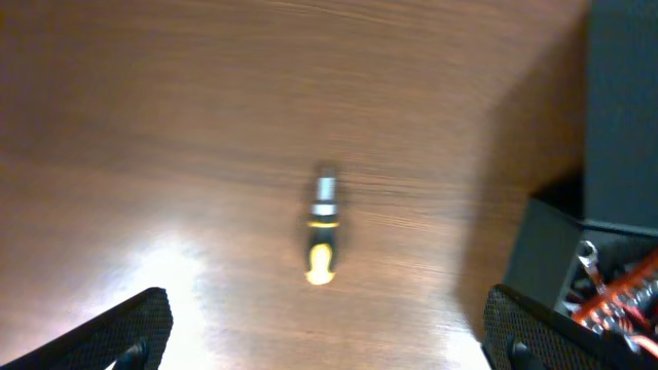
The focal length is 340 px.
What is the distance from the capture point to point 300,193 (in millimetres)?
347

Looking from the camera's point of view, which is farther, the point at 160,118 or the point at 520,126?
the point at 160,118

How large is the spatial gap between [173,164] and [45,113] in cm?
14.3

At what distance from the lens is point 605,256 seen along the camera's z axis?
336mm

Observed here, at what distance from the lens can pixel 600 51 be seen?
0.915 ft

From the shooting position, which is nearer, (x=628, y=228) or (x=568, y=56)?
(x=628, y=228)

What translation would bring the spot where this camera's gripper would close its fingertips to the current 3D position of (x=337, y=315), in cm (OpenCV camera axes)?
(1.0, 11.4, 28.5)

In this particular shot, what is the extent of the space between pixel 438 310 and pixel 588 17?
31.5cm

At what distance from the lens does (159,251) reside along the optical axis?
1.236 ft

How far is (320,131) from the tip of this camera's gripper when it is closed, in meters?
0.250

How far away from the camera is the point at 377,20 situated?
30.1 cm

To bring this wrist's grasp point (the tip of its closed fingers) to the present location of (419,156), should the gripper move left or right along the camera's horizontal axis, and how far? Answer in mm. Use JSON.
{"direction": "right", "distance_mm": 89}

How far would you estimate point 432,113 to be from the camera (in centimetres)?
31.8

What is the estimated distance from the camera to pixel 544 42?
29.6 cm

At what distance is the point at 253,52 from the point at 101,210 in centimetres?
24.4

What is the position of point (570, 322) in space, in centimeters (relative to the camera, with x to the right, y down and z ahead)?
(5.1, 2.9, 7.0)

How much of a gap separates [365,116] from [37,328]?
482mm

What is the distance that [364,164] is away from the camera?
0.334 meters

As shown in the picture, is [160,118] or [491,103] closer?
[491,103]

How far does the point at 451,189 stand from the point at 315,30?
202 mm

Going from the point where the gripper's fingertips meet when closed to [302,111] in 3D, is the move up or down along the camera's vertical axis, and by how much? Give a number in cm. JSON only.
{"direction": "up", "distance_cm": 10.6}

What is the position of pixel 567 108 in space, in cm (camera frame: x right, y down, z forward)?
(22.0, -7.2, 30.7)

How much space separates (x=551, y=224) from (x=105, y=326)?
1.072 ft

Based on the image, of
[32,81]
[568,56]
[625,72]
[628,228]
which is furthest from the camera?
[32,81]

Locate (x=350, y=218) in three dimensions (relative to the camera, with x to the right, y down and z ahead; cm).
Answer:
(2.1, 3.4, 35.0)

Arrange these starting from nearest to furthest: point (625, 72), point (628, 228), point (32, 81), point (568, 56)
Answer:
point (628, 228), point (625, 72), point (568, 56), point (32, 81)

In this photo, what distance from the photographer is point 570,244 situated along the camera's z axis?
263mm
